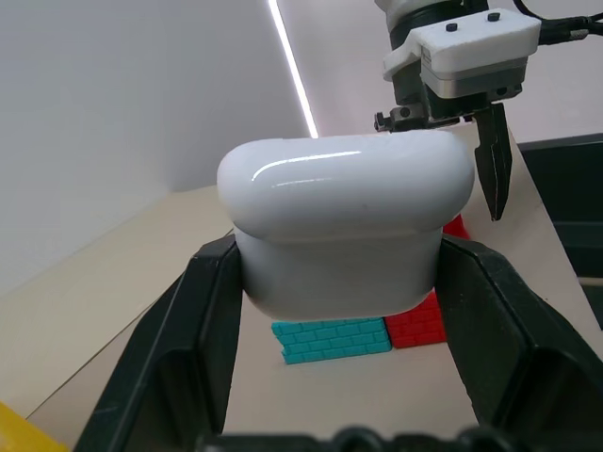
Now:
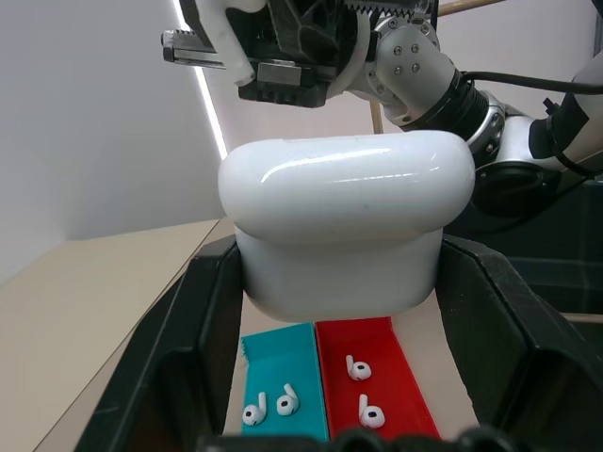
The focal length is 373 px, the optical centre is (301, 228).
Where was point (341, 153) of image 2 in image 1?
moved
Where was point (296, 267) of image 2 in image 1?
moved
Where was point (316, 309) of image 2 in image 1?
moved
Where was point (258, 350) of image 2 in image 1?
hidden
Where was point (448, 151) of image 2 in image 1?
on the gripper
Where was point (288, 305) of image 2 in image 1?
moved
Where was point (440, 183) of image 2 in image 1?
moved
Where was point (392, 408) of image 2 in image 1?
hidden
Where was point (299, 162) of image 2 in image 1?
moved
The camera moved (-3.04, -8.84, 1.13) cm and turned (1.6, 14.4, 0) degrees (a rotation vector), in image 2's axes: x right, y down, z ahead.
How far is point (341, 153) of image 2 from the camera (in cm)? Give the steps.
Match in image 1: it moved, so can't triangulate
Depth by eye: about 7.5 cm
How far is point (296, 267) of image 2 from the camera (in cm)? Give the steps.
Match in image 1: it moved, so can't triangulate
Depth by eye: about 8.9 cm
